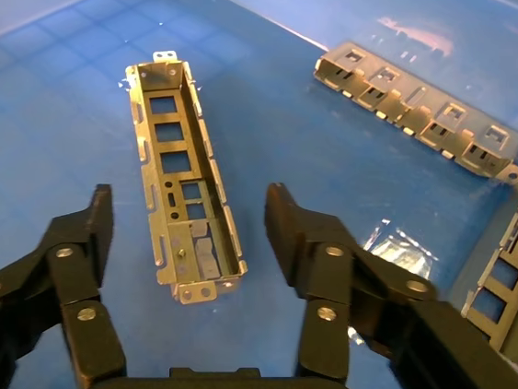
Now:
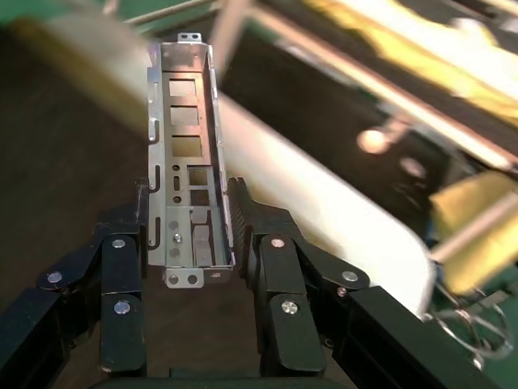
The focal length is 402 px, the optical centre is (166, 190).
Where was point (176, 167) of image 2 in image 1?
moved
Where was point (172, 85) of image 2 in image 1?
moved
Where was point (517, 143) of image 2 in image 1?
out of view
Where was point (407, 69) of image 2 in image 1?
out of view
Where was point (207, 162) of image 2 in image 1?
moved
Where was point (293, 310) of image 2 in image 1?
on the gripper
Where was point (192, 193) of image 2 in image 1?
moved
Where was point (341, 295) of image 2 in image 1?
on the gripper
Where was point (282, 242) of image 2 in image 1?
on the gripper
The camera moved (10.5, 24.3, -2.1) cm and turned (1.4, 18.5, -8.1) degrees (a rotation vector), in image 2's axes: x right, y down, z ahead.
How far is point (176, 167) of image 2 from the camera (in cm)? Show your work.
In image 1: it moved, so can't triangulate
Depth ≈ 17.5 cm
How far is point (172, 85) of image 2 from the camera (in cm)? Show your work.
In image 1: it moved, so can't triangulate
Depth ≈ 19.8 cm
